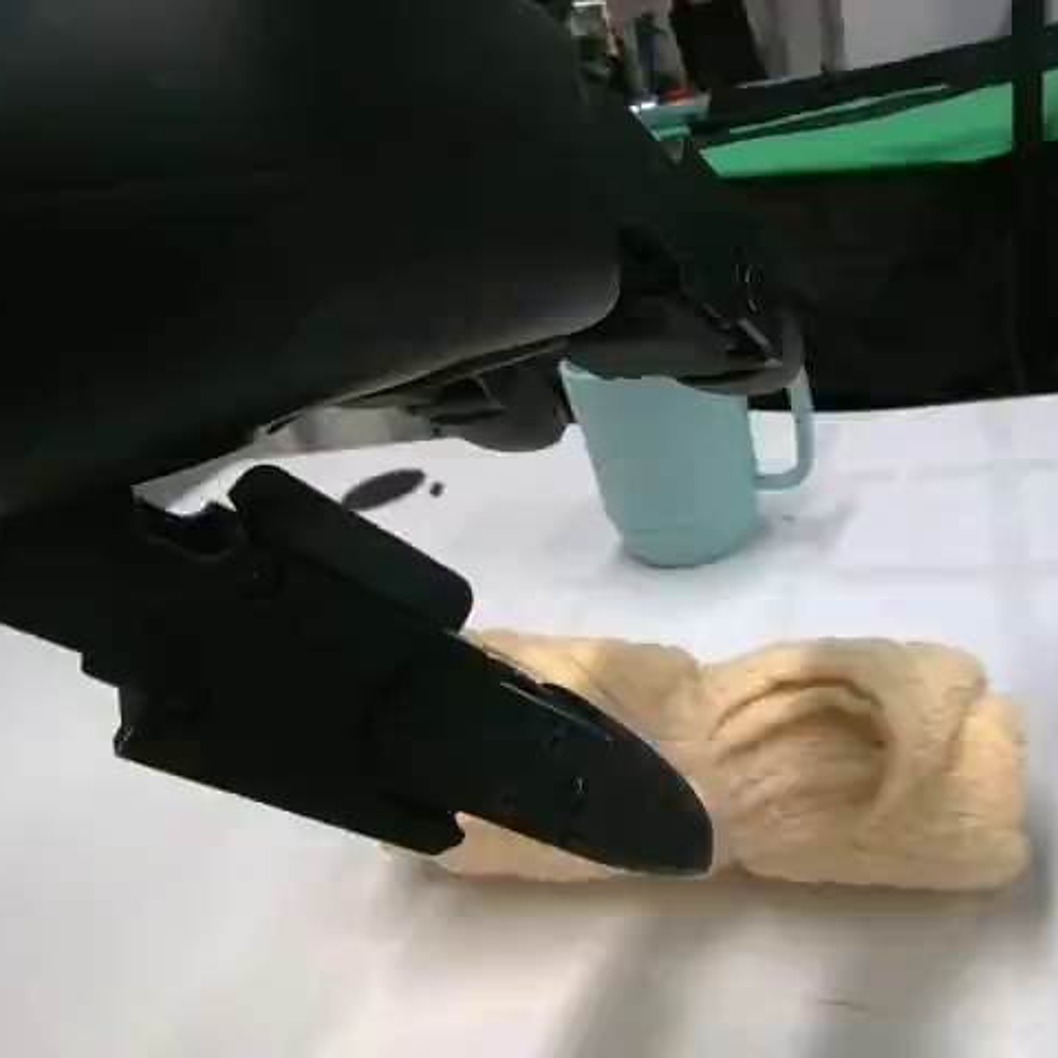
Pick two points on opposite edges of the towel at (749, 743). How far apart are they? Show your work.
Actual size ≈ 5.6 cm
Opposite edges: (747, 871), (752, 651)
Apparent size = √((752 − 747)² + (871 − 651)²) = 220 px
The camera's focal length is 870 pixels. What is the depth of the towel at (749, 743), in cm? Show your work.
Distance = focal length × actual size ÷ apparent size = 870 × 5.6 ÷ 220 = 22.1 cm
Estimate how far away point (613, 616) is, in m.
0.387
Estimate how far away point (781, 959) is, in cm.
21.8
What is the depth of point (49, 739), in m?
0.409
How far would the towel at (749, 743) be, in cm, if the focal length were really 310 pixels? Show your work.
Distance = focal length × actual size ÷ apparent size = 310 × 5.6 ÷ 220 = 7.9 cm
